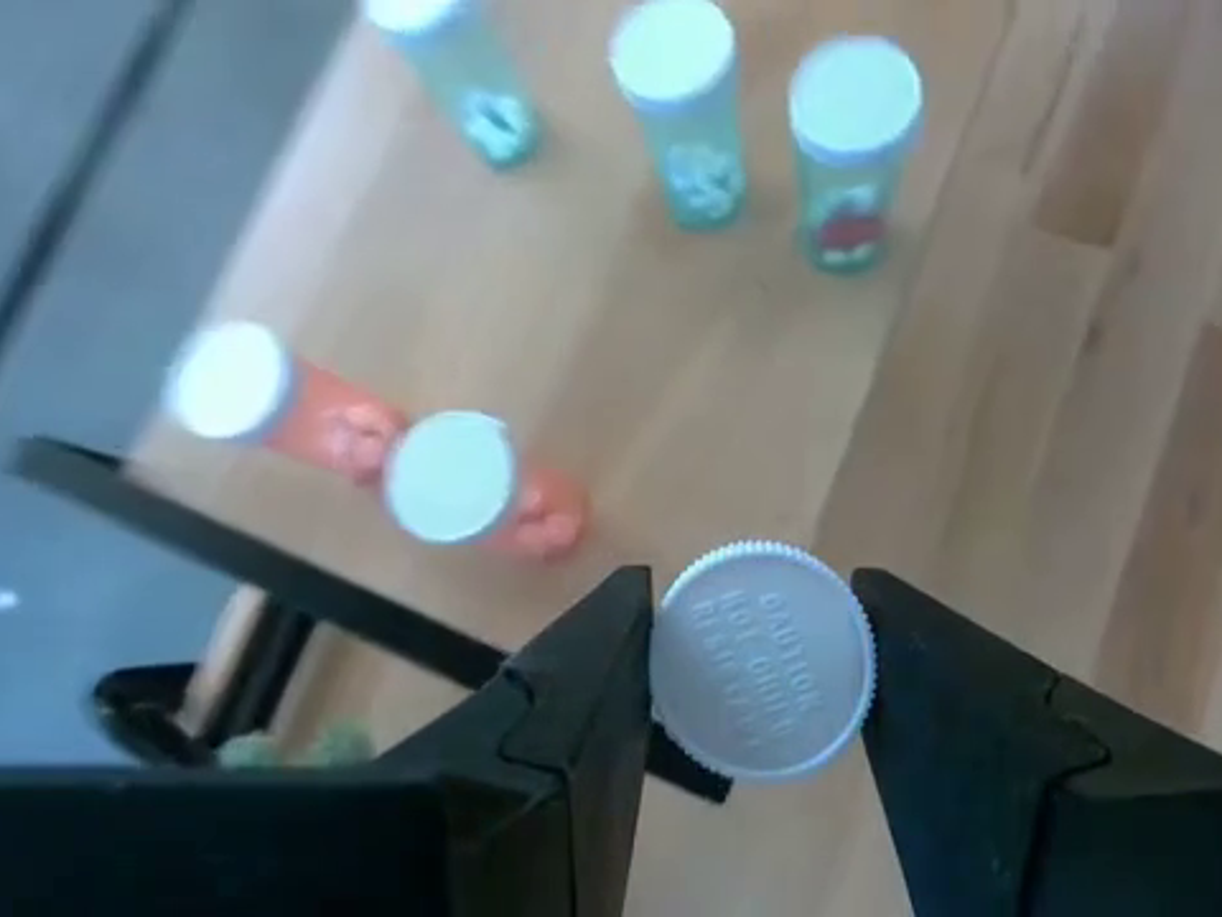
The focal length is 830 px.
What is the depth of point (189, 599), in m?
1.31
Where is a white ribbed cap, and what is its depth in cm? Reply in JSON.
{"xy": [762, 635], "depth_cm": 9.3}
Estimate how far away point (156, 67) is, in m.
1.53
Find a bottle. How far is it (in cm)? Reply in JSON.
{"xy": [670, 49], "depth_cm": 17.3}
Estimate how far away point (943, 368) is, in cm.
36.0
